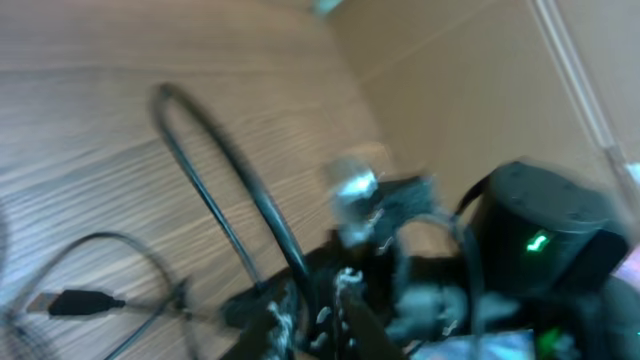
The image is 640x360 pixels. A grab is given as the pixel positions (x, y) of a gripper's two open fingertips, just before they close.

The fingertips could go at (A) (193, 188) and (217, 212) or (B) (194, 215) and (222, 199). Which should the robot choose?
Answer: B

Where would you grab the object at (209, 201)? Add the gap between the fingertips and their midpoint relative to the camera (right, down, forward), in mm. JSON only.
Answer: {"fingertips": [[197, 212], [219, 199]], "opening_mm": 38, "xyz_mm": [-149, 33, 432]}

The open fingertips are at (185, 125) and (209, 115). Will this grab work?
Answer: Yes

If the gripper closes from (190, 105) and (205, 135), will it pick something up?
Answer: No

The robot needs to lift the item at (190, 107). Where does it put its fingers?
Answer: [[179, 123], [226, 129]]

